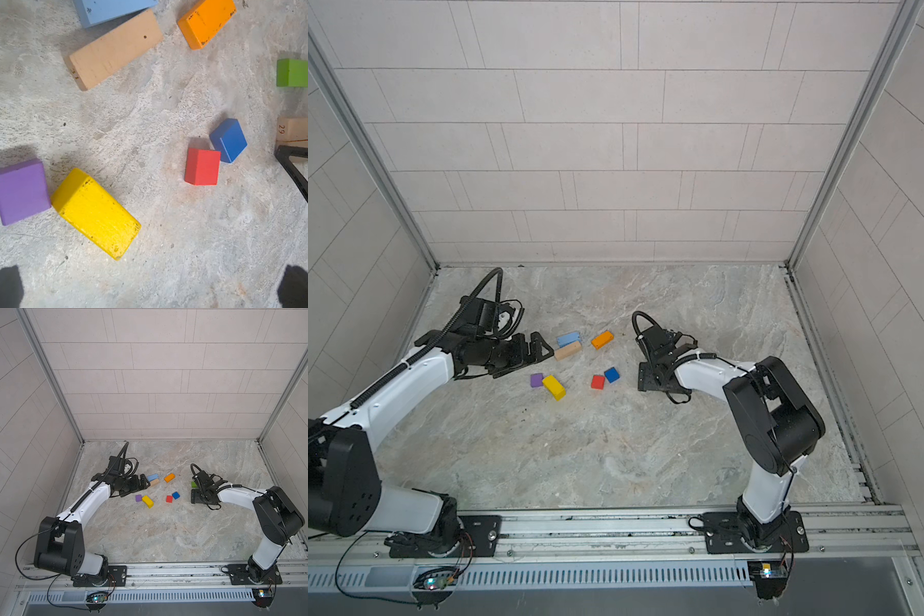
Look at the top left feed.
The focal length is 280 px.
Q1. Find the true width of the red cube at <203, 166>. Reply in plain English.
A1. Approximately 3.2 cm.

